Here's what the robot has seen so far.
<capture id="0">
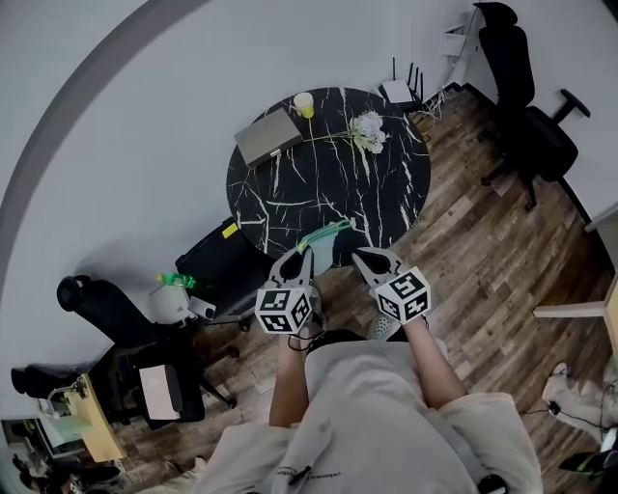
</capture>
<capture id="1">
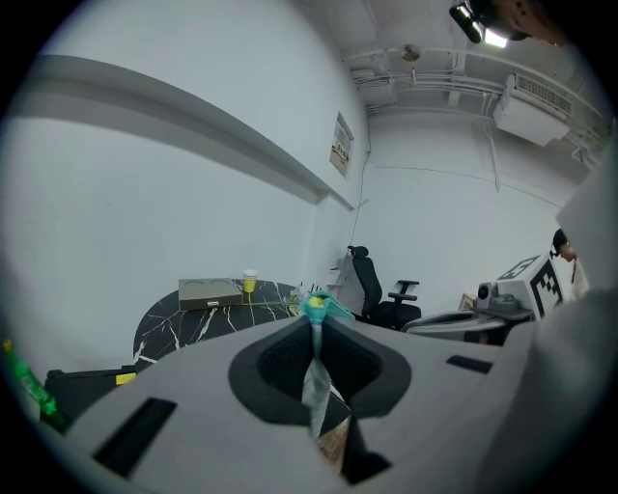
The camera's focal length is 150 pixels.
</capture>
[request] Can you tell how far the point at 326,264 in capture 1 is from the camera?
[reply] 1.6 m
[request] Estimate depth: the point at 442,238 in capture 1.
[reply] 1.3 m
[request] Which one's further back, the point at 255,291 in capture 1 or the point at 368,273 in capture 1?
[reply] the point at 368,273 in capture 1
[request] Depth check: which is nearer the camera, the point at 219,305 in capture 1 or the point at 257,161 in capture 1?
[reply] the point at 219,305 in capture 1
